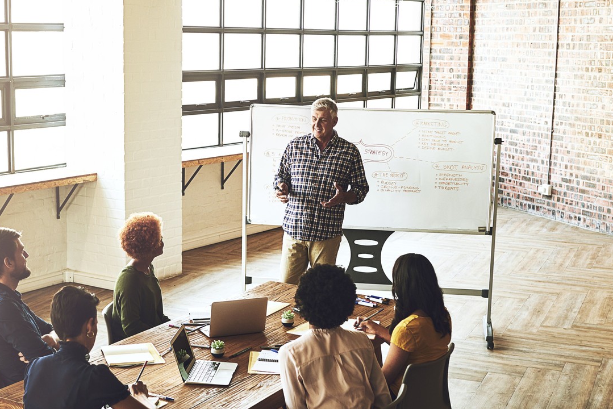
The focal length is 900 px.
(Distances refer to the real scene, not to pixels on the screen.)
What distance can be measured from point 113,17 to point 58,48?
2.04 ft

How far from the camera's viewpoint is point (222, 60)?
8738 millimetres

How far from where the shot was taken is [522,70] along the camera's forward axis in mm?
10896

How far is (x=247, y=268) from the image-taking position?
7.90 m

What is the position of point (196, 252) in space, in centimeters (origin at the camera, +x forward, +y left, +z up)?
(853, 105, -46)

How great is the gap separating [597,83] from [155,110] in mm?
5207

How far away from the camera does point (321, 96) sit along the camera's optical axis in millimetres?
10439

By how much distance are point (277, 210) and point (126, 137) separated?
1.47 metres

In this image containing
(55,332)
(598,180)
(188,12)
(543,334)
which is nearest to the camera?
(55,332)

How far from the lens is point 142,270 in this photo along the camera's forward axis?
3812 mm

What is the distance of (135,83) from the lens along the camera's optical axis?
6964 millimetres

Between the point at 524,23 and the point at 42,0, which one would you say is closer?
the point at 42,0

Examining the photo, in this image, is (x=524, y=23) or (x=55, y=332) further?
(x=524, y=23)

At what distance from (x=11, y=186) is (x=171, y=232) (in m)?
1.63

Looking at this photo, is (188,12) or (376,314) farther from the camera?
(188,12)

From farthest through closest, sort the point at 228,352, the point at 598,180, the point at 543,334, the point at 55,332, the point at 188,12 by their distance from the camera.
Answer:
1. the point at 598,180
2. the point at 188,12
3. the point at 543,334
4. the point at 228,352
5. the point at 55,332

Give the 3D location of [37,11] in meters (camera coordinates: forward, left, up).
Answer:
(6.86, 2.09, 1.51)

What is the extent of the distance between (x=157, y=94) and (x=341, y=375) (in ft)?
14.8

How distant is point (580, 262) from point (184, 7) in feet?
14.3

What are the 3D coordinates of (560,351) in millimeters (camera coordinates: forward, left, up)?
(6039, -1645, -958)

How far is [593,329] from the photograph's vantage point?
654 cm

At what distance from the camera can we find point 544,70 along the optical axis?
10622 millimetres

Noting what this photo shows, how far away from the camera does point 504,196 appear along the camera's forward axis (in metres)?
11.3
